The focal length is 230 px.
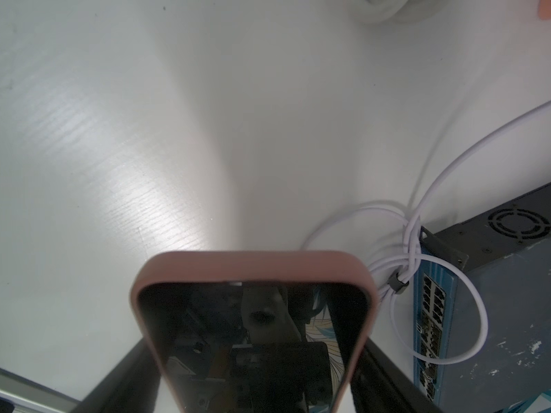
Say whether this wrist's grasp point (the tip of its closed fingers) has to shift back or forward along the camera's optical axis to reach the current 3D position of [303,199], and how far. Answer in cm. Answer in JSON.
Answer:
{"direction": "forward", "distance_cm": 8.5}

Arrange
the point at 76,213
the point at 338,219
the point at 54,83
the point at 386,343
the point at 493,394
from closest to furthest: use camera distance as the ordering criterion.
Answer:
1. the point at 54,83
2. the point at 76,213
3. the point at 338,219
4. the point at 386,343
5. the point at 493,394

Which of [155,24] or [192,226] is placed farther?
[192,226]

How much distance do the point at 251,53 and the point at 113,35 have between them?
68 mm

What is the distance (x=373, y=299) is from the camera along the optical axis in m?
0.07

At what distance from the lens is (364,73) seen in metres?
0.15

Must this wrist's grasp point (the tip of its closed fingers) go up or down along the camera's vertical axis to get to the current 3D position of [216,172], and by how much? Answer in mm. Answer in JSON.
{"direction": "up", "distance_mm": 71}

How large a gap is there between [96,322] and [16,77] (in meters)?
0.17

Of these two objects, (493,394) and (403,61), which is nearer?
(403,61)

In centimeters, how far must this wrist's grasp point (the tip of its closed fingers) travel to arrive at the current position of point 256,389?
1.8

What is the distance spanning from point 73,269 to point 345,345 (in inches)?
7.28

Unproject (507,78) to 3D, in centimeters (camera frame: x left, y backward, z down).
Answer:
(-16.1, -17.8, -8.4)

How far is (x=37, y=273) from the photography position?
0.15 m

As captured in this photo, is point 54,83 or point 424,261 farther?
point 424,261

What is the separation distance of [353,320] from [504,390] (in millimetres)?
527

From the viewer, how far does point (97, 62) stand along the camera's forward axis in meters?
0.11

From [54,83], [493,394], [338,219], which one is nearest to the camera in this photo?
[54,83]

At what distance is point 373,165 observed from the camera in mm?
182

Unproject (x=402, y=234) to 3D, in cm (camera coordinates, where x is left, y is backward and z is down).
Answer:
(-11.7, -22.8, 2.4)

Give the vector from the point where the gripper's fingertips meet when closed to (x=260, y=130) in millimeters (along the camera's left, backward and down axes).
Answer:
(1, -50, -95)

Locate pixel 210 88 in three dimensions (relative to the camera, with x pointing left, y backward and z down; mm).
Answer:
(37, -126, -62)

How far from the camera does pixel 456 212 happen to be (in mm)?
233

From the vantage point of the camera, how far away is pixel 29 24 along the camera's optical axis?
0.09 m

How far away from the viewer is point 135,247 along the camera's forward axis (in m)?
0.16

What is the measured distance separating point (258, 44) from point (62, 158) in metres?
0.12

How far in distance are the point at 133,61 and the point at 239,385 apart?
148 millimetres

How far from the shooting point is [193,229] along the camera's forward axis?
16.6cm
